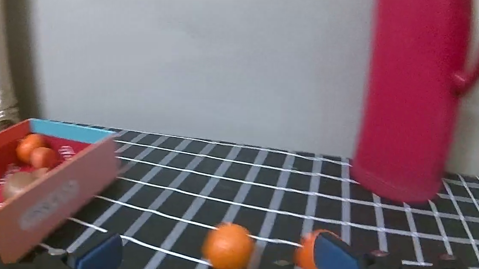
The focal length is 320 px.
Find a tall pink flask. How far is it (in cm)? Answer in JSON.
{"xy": [419, 79], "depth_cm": 27.9}
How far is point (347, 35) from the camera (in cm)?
39.3
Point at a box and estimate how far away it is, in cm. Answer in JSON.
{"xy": [9, 227], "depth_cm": 22.0}
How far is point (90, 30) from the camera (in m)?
0.520
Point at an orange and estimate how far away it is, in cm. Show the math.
Position in the image: (227, 247)
Opposite edges: (205, 239), (250, 256)
Size in the image = √((250 − 205)² + (256 − 239)²) = 48 px
True size ≈ 3.7 cm
Distance from the camera = focal length × true size ÷ size in the image = 320 × 3.7 ÷ 48 = 24.7 cm
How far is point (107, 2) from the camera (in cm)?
48.6
